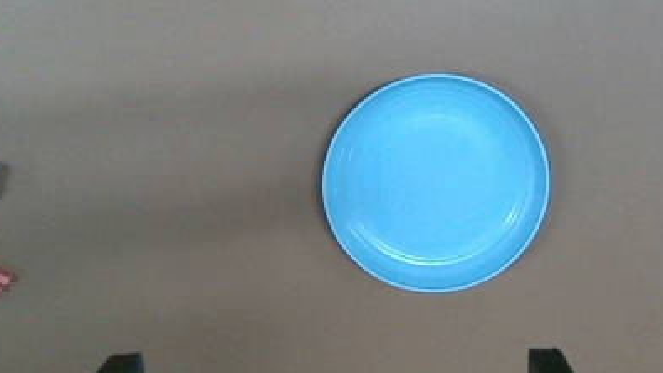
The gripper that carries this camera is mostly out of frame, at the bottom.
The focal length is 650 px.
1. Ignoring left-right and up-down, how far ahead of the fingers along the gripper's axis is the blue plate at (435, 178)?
It's 417 mm.
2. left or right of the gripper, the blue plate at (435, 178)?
Right, as far as I can tell.
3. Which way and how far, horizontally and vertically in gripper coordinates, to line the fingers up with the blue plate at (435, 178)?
The gripper should go 63 mm right and 38 mm down.
